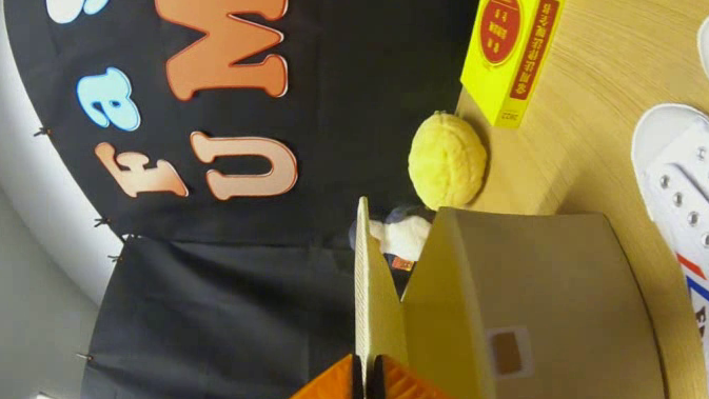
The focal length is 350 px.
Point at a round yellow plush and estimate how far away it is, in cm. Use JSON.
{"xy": [446, 163], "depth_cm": 43.1}
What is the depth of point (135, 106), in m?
0.712
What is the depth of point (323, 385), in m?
0.109
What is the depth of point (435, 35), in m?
0.552
